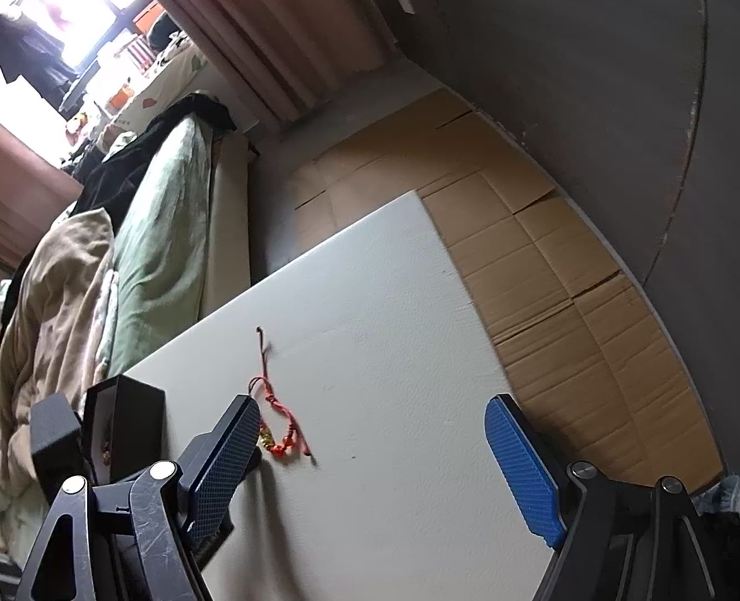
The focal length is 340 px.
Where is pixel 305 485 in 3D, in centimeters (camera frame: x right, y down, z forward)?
(-4.2, 12.1, 19.9)

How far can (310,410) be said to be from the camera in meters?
0.222

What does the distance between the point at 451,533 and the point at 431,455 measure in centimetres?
4.7

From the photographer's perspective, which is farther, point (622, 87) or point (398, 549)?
point (622, 87)

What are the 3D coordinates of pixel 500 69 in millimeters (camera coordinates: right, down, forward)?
(299, -537, 622)

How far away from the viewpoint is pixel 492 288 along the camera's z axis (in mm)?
672

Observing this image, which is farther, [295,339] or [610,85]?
[610,85]

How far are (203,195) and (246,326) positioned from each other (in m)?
0.713

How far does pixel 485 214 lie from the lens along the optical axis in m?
0.759

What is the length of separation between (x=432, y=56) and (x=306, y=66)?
55.8 cm

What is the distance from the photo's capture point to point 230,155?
1.110 meters

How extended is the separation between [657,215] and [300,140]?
1325mm

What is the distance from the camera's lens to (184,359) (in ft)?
1.043

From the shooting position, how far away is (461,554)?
13.9cm

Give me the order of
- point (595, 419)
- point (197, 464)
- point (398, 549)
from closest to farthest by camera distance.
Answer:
point (197, 464), point (398, 549), point (595, 419)

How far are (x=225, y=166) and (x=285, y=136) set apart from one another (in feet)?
1.633

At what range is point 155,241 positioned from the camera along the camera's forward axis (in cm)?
59.3

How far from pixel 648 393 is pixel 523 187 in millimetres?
545

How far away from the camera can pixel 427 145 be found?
3.156 feet

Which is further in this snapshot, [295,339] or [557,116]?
[557,116]

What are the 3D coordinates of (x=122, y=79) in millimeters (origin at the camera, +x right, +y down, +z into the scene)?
(-1604, -1453, 1438)

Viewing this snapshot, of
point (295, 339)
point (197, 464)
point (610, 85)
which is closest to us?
point (197, 464)

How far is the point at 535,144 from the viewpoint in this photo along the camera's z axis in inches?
27.40
